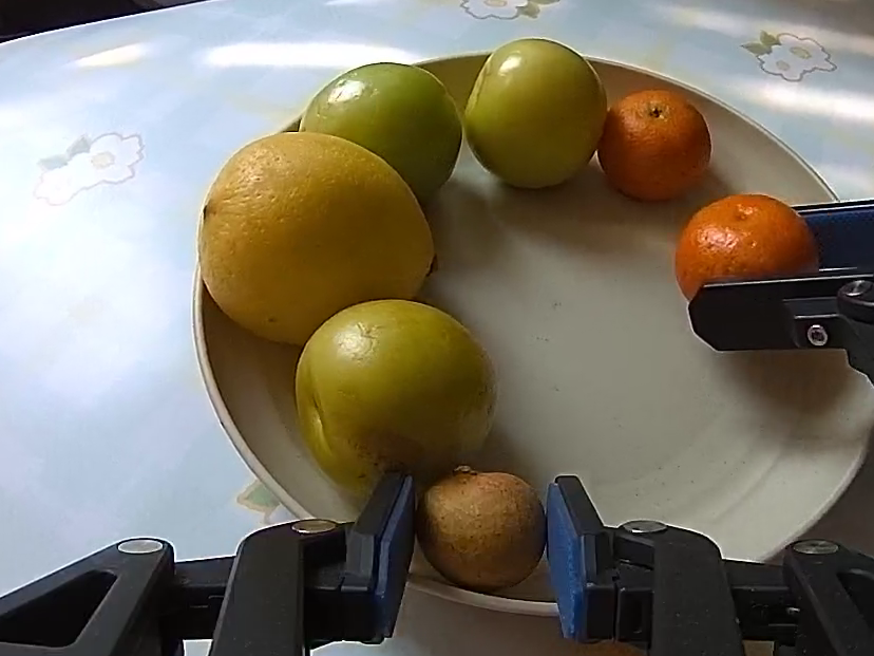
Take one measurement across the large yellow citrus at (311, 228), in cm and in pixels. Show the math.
Real size: about 5.7 cm
Edges: (202, 274), (409, 188)
Apparent size = sqrt((409 - 202)^2 + (274 - 188)^2) = 224 px
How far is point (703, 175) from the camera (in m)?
0.266
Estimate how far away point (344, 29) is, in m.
0.334
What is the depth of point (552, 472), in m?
0.201
